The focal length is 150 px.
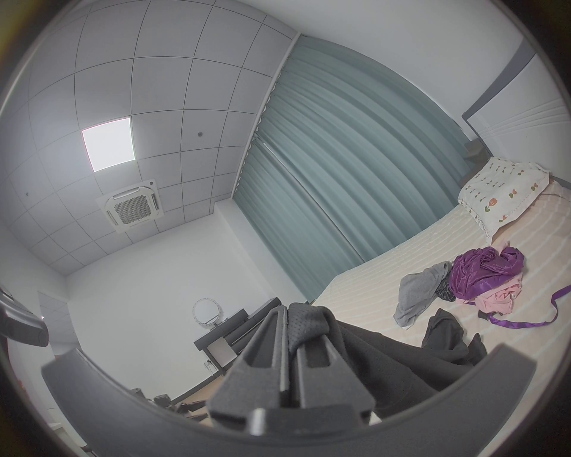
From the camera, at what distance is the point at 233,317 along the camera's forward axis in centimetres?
227.1

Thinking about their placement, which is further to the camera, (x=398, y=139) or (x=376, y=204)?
(x=376, y=204)

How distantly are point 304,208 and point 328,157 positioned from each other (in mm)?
772

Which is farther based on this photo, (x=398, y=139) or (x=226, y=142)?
(x=226, y=142)

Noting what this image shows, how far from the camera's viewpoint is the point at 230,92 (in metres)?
1.48

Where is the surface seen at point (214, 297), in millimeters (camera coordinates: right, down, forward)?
(-1324, 1283, 2605)

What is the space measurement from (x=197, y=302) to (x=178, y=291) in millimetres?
415

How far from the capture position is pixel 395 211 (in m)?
1.36

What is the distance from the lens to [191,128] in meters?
1.57

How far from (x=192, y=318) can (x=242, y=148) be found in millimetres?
3132

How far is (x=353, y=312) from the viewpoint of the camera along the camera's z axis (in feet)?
2.70

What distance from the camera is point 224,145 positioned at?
217.8 cm

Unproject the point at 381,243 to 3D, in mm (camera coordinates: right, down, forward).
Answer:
(1092, 167, 1577)

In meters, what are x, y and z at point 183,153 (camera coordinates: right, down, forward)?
(-1.423, -1.059, 1.792)

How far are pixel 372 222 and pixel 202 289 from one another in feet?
9.75

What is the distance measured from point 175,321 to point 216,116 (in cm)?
329.2

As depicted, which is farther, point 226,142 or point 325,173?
point 226,142

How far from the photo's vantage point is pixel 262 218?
2.98 metres

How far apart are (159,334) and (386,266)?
339.5 cm

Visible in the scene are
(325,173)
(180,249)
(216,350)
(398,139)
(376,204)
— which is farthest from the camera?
(180,249)

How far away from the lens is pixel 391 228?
144.9 cm

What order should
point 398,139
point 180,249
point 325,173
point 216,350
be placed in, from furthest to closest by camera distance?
point 180,249 → point 216,350 → point 325,173 → point 398,139

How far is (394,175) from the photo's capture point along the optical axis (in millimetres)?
1250
